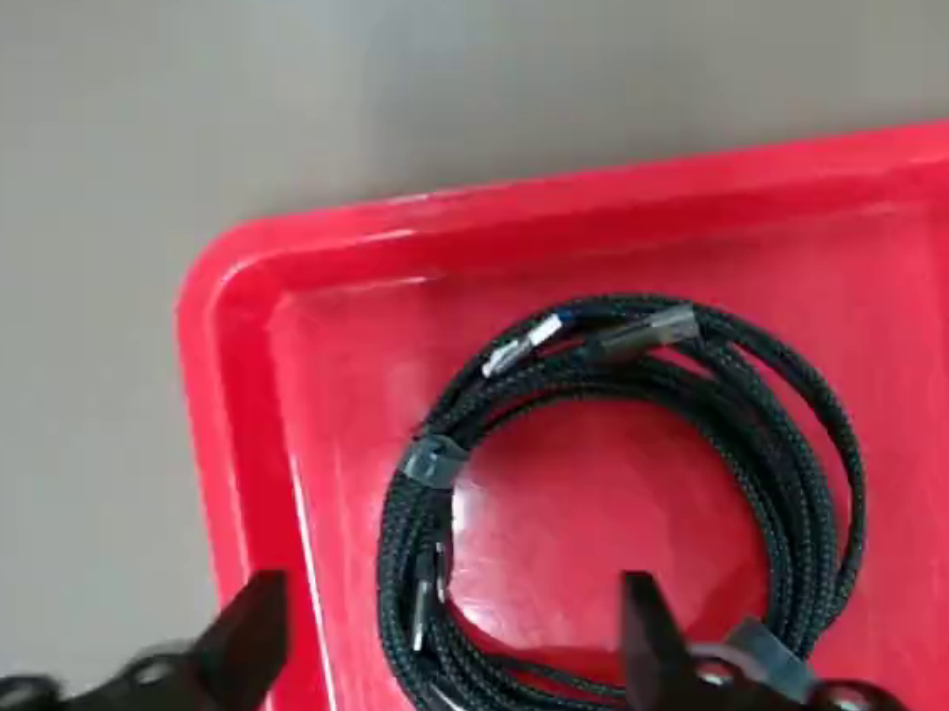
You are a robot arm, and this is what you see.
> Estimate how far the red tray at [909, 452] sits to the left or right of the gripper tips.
Roughly 0.173 metres right for the red tray at [909, 452].
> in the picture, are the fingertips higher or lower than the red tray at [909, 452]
The fingertips are lower in the picture.
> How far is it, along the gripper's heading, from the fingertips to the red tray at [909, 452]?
Close to 0.108 metres.
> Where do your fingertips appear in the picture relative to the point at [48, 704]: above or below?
In the picture, the fingertips are above the point at [48, 704].
